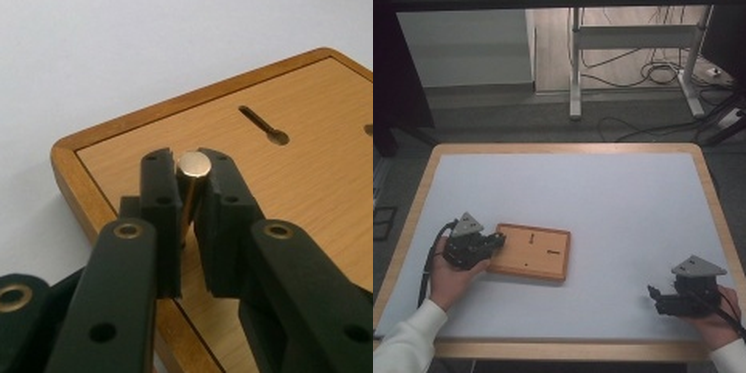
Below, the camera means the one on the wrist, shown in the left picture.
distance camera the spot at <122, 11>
23.5 cm or so.
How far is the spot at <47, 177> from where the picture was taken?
Close to 15.3 cm.
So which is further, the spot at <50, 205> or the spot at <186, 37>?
I'd go with the spot at <186, 37>.
